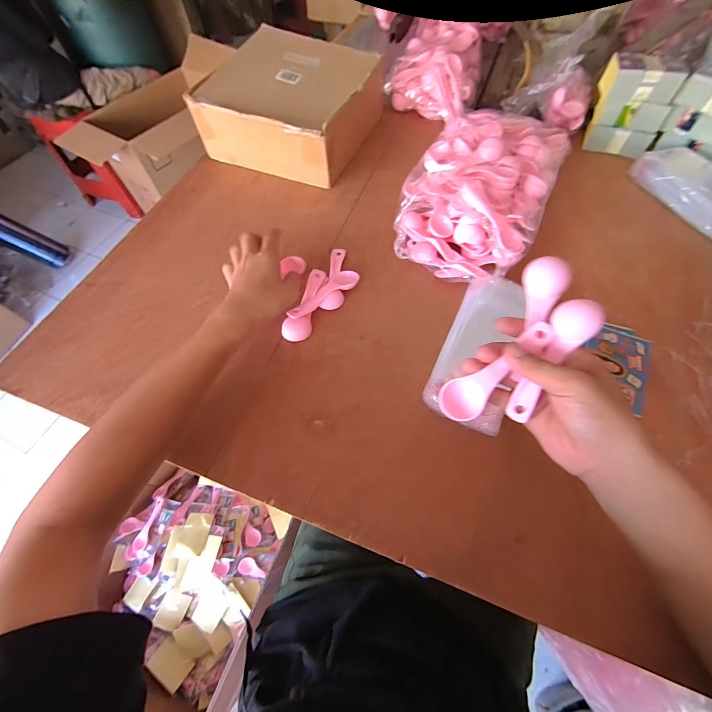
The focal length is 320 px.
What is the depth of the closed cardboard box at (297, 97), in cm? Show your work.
Opposite edges: (198, 84), (373, 127)
Physical size parallel to the image plane ≈ 33.4 cm
Apparent size = √((373 − 198)² + (127 − 84)²) = 180 px
Distance = focal length × physical size / apparent size = 320 × 33.4 / 180 = 59.4 cm
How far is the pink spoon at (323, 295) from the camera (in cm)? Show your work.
Opposite edges: (293, 318), (353, 271)
Physical size parallel to the image plane ≈ 10.5 cm
Apparent size = √((353 − 293)² + (318 − 271)²) = 76 px
Distance = focal length × physical size / apparent size = 320 × 10.5 / 76 = 44.2 cm
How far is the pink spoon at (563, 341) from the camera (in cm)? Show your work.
Opposite edges: (594, 302), (505, 414)
Physical size parallel to the image plane ≈ 12.3 cm
Apparent size = √((594 − 505)² + (414 − 302)²) = 143 px
Distance = focal length × physical size / apparent size = 320 × 12.3 / 143 = 27.5 cm
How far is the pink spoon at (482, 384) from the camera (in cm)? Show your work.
Opposite edges: (440, 411), (552, 335)
Physical size parallel to the image plane ≈ 11.9 cm
Apparent size = √((552 − 440)² + (411 − 335)²) = 135 px
Distance = focal length × physical size / apparent size = 320 × 11.9 / 135 = 28.2 cm
